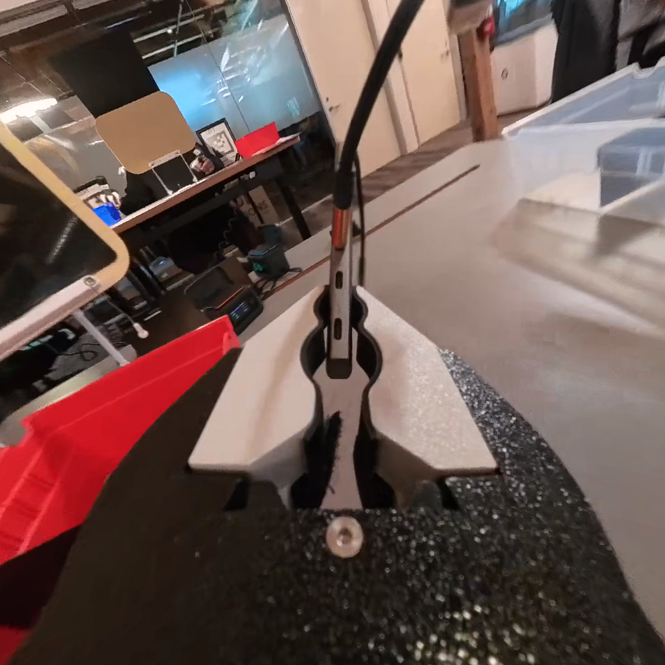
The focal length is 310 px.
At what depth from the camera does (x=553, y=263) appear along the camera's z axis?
32.7 cm

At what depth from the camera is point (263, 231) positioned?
0.616 m

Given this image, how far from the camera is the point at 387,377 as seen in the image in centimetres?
8.5

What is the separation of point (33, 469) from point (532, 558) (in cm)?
38.5

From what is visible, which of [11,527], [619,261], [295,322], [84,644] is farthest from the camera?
[619,261]

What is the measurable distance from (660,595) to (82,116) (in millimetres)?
4202

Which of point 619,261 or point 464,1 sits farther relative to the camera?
point 619,261

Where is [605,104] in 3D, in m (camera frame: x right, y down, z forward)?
(0.394, -0.328, 0.426)

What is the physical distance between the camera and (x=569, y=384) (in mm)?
223

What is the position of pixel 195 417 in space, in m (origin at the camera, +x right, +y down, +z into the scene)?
(-0.032, 0.020, 0.075)

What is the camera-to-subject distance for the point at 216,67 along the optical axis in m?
3.106

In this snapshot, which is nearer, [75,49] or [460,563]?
[460,563]

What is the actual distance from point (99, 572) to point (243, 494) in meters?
0.023

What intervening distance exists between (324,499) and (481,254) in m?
0.336

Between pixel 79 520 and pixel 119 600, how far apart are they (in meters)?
0.355

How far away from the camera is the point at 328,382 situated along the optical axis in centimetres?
32.7

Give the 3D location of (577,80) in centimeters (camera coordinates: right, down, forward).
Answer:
(129.1, -132.6, 155.6)

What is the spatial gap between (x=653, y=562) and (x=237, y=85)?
4.275 m

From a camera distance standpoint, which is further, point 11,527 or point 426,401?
point 11,527

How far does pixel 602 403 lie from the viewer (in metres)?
0.205

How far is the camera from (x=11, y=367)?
1.920 m

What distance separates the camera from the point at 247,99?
10.892ft

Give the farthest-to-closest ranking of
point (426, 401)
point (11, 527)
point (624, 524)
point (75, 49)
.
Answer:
point (75, 49), point (11, 527), point (624, 524), point (426, 401)
